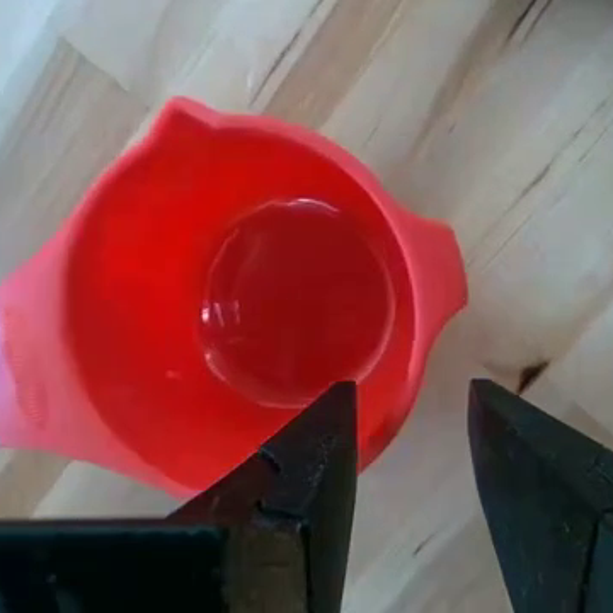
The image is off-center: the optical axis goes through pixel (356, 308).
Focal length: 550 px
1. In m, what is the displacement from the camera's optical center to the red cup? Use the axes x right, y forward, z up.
-0.037, 0.156, -0.002
